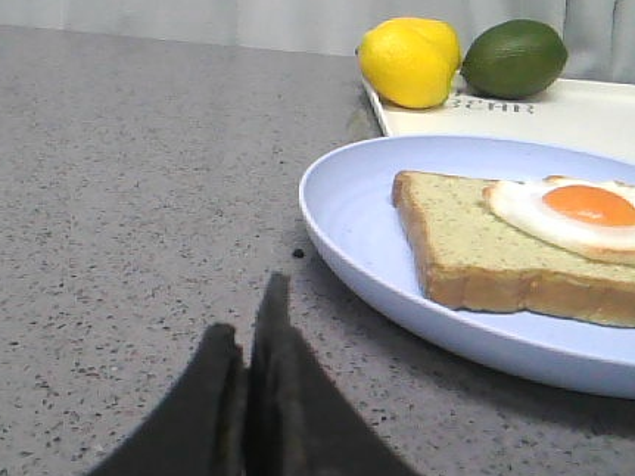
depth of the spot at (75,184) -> about 388 millimeters
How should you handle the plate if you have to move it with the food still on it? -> Keep it level and move slowly.
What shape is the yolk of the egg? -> The yolk is rounded.
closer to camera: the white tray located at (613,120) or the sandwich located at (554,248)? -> the sandwich
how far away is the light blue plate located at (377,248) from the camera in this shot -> about 347 millimeters
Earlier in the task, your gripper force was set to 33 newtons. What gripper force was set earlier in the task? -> 33 newtons
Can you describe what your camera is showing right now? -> A slice of bread topped with a fried egg sits on a light blue plate on a speckled grey surface, with a yellow object and a dark green object behind it and dark gripper fingers in front.
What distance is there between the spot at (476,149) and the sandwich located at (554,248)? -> about 129 millimeters
